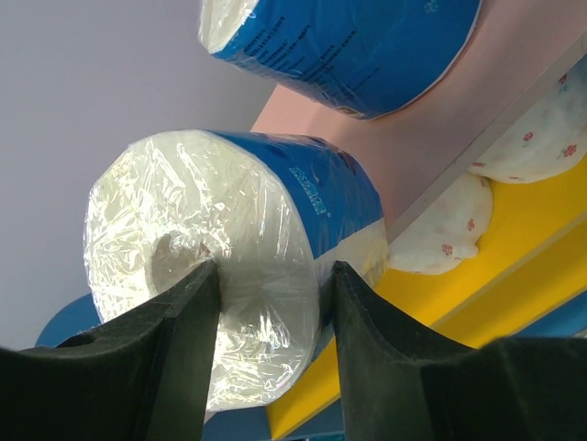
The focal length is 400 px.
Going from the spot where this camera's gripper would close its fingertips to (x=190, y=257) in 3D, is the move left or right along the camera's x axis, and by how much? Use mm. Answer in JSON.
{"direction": "left", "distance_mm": 32}

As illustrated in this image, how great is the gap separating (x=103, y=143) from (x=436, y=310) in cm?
36.4

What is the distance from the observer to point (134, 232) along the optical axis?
0.504 ft

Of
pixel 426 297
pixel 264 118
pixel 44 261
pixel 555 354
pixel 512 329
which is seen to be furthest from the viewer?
pixel 44 261

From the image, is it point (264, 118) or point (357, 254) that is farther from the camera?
point (264, 118)

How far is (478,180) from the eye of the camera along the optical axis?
0.296 meters

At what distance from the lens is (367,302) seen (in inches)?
3.95

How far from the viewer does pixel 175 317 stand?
0.294 feet

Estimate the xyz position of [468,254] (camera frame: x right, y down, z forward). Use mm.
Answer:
(132, 25, 301)

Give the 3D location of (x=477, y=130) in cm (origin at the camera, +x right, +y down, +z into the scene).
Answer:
(8.3, -4.1, 17.9)

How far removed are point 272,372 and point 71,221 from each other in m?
0.408

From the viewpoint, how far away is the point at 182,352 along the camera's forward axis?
9.3 cm

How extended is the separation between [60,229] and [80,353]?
46.9 cm

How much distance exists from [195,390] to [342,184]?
0.097 m

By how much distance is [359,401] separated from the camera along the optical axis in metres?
0.083

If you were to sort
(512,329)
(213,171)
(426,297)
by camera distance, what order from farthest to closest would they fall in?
(512,329) → (426,297) → (213,171)

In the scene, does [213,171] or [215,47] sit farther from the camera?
[215,47]

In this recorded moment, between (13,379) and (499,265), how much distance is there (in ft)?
1.011

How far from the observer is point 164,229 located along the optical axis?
5.79 inches

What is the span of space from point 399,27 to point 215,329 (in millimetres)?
147

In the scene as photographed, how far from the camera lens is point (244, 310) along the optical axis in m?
0.142

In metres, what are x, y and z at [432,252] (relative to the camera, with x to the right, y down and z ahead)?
(0.100, 0.023, 0.286)

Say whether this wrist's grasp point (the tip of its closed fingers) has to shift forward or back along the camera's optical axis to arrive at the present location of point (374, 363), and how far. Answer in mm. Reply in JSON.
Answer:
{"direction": "back", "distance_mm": 80}

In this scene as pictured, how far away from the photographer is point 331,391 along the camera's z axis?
413mm

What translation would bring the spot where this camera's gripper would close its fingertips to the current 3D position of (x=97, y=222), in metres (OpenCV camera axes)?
(-0.073, -0.017, 0.011)

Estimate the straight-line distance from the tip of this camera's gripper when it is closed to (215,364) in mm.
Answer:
44

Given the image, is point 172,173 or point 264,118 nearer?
point 172,173
